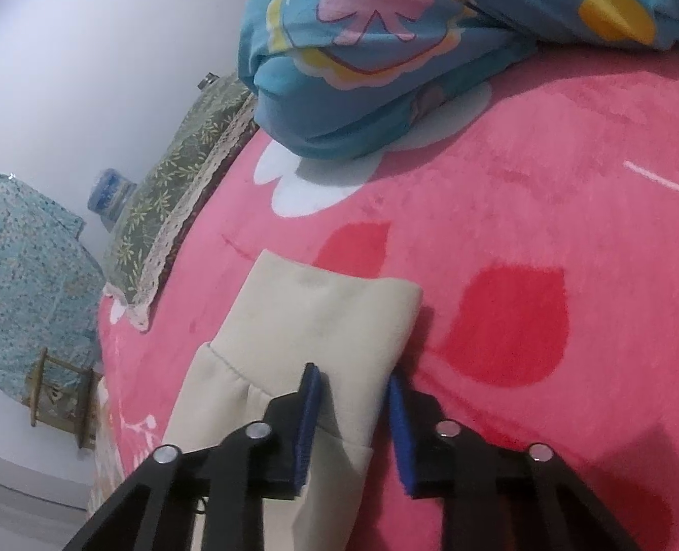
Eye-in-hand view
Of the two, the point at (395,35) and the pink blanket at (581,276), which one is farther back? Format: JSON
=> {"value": "point at (395,35)"}
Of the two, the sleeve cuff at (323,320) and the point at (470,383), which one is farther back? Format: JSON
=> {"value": "sleeve cuff at (323,320)"}
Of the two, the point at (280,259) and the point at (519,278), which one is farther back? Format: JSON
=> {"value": "point at (280,259)"}
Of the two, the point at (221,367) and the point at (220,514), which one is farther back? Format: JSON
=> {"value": "point at (221,367)"}
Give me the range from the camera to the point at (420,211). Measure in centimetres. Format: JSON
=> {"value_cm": 15.0}
